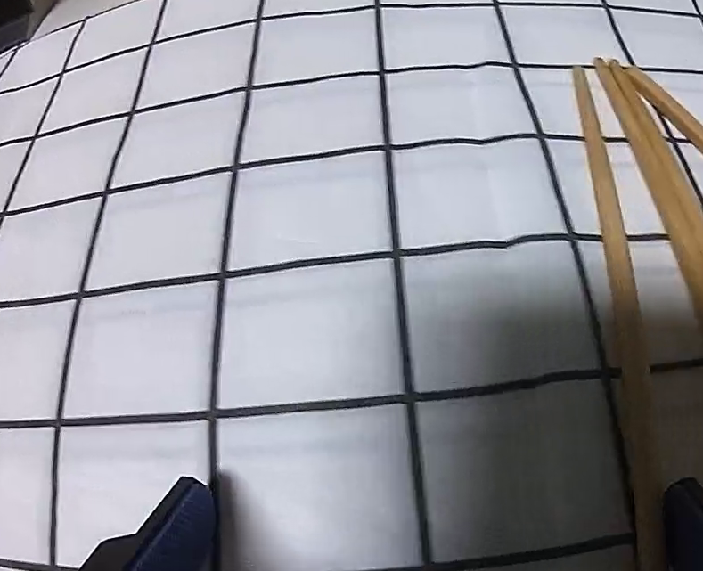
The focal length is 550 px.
How much farther off is the surface at <493, 1> than the surface at <660, 394>? 8.3 cm
Say the depth of the surface at <530, 564>. 9.8 cm
Estimate depth: the surface at <413, 235>. 14.4 cm
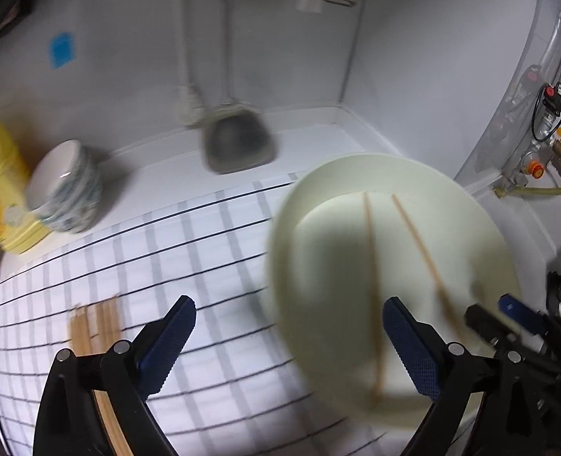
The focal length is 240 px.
How much farther off is the surface at <124, 258> than the surface at <243, 380>? 5.3 cm
Say the depth of the surface at <476, 220>. 23.0 cm
Estimate depth: the surface at <393, 196>. 28.6 cm
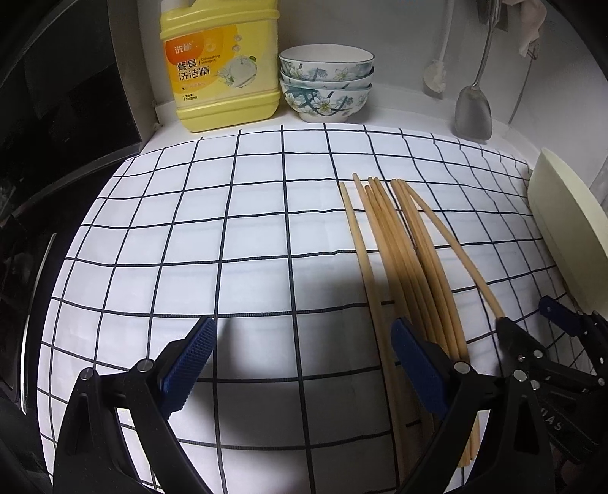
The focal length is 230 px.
Say the depth of the surface at <167, 83>. 24.5 cm
Estimate depth: the surface at <121, 165>. 21.1 cm
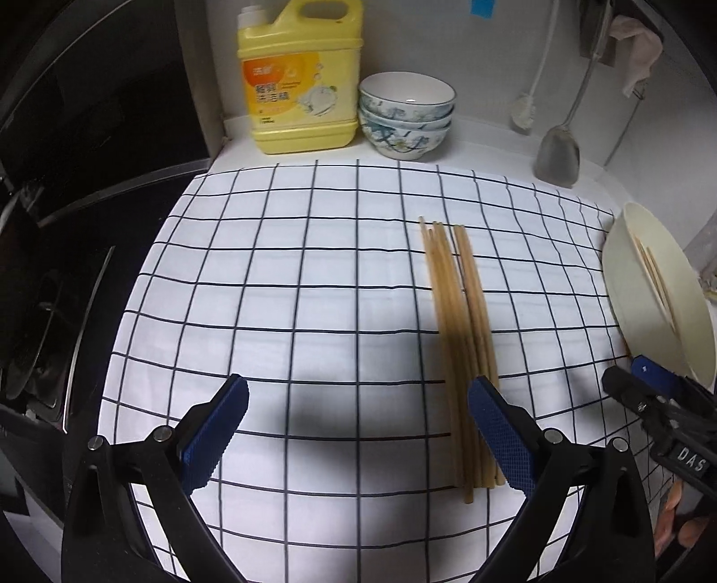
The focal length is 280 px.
Say the depth of the surface at <147, 217>. 26.5 cm
Estimate depth: the surface at <179, 407>. 16.1 cm
